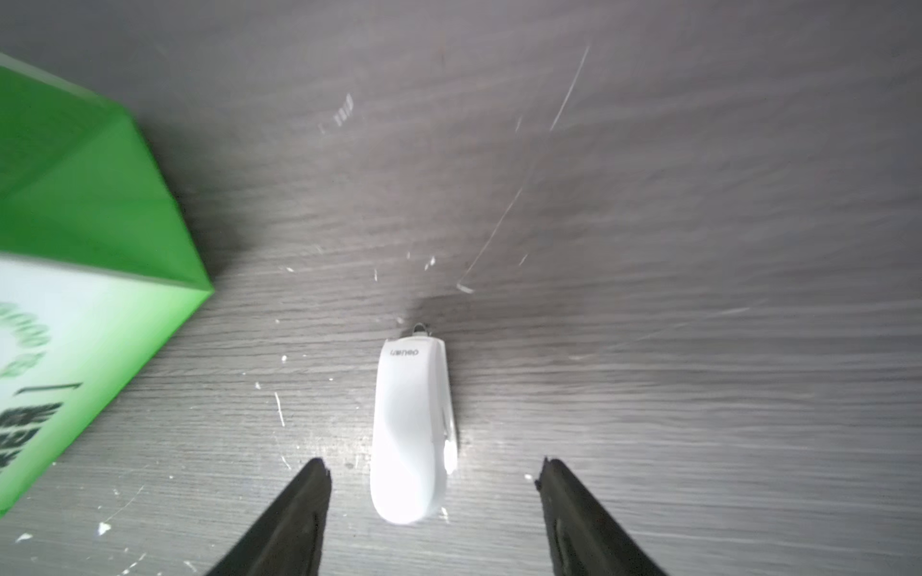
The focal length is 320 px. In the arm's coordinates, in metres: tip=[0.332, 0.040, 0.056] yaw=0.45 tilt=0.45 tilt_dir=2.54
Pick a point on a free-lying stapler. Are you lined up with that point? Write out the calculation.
Free-lying stapler: at (408, 435)
Where the gripper would land: (471, 407)
Offset right in the picture ≈ -0.016 m
Offset up in the picture ≈ 0.003 m
Picture right, in the arm's axes = (cos(yaw), sin(yaw)) = (cos(0.45), sin(0.45)) = (0.900, 0.435)
Picture up, in the arm's axes = (-sin(yaw), cos(yaw)) = (-0.435, 0.900)
Move = offset right × picture right + offset up × picture up = -0.016 × (0.900, 0.435) + 0.003 × (-0.435, 0.900) = (-0.016, -0.004) m
Target = tip + move = (0.332, 0.040) + (-0.016, -0.004) = (0.316, 0.036) m
Distance to move = √((-0.016)² + (-0.004)²) = 0.016 m
Lined up (within 0.02 m)? 0.016 < 0.02, so yes
